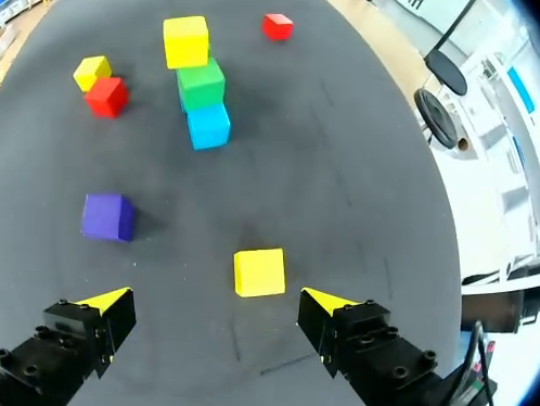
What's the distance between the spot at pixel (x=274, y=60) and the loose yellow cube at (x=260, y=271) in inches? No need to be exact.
About 10 in
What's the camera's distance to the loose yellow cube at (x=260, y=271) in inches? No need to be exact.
About 6 in
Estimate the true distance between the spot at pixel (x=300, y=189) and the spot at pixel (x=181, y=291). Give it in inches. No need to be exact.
About 5 in
